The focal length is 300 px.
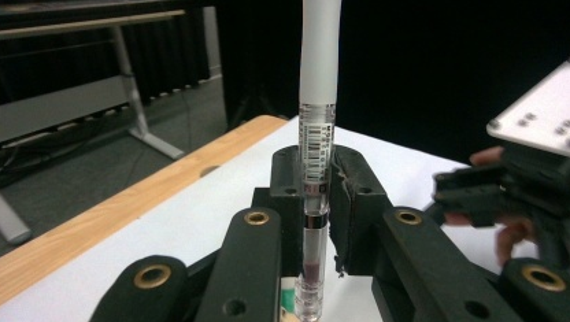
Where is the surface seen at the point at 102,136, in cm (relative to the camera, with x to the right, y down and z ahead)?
(-114.0, -15.4, 184.9)

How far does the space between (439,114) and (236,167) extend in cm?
84.2

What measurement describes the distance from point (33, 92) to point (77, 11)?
0.925 metres

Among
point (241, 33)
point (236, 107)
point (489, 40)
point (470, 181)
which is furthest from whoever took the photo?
point (236, 107)

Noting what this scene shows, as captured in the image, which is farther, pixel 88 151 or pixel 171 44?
pixel 171 44

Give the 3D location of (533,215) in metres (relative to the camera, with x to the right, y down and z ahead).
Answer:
(0.177, 0.039, 0.209)

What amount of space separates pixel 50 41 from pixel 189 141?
2.802 ft

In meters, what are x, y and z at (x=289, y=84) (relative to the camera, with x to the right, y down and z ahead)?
(0.024, -0.373, 1.448)

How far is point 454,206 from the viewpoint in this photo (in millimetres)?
243

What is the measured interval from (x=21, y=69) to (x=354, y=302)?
1907 mm

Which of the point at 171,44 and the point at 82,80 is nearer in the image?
the point at 82,80

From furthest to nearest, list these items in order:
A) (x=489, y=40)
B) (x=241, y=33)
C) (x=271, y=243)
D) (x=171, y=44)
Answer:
(x=171, y=44)
(x=241, y=33)
(x=489, y=40)
(x=271, y=243)

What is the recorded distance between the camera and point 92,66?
68.82 inches

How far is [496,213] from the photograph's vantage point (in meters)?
0.232

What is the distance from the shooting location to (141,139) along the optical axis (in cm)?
176.1

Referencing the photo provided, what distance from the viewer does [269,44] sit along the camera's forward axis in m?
1.416

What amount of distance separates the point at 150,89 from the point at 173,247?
2.206 metres

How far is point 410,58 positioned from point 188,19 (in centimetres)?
192.1

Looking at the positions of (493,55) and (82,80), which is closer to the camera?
(493,55)

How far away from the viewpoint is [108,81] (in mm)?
1553

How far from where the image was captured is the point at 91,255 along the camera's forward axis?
1.132ft

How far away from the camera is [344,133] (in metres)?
0.603

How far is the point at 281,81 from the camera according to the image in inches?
57.81
